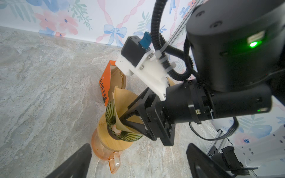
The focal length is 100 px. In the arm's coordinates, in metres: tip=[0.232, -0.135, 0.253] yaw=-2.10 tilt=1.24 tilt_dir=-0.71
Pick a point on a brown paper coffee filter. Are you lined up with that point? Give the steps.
Brown paper coffee filter: pixel (122, 98)
Spot straight below the gripper: (94, 173)
Offset right in the picture ≈ -0.001 m
Offset up in the picture ≈ 0.112 m
Picture right, in the arm's axes = (cos(yaw), sin(yaw)) = (cos(-2.10), sin(-2.10)) = (-0.505, -0.863)
Picture up, in the arm's axes = (-sin(yaw), cos(yaw)) = (0.863, -0.505)
Move = offset right × picture right + offset up × picture up = -0.001 × (-0.505, -0.863) + 0.112 × (0.863, -0.505) = (0.097, -0.056) m
Goal = tip + move = (0.232, -0.135) + (0.097, -0.056) = (0.329, -0.191) m
Distance to move = √(0.097² + (-0.056)²) = 0.112 m
Lined up (within 0.02 m)? 0.112 ≥ 0.02, so no
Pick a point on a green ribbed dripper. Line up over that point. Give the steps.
Green ribbed dripper: pixel (110, 113)
Spot straight below the gripper: (94, 173)
Offset right in the picture ≈ -0.018 m (measured parallel to the ground, though from here the point appears right of the landing spot)
Offset up in the picture ≈ 0.076 m
Picture right, in the arm's axes = (cos(yaw), sin(yaw)) = (cos(-2.10), sin(-2.10)) = (-0.505, -0.863)
Picture up, in the arm's axes = (-sin(yaw), cos(yaw)) = (0.863, -0.505)
Move = offset right × picture right + offset up × picture up = -0.018 × (-0.505, -0.863) + 0.076 × (0.863, -0.505) = (0.075, -0.023) m
Goal = tip + move = (0.232, -0.135) + (0.075, -0.023) = (0.307, -0.158) m
Distance to move = √(0.075² + (-0.023)²) = 0.078 m
Lined up to begin with (within 0.02 m)? 0.078 ≥ 0.02, so no
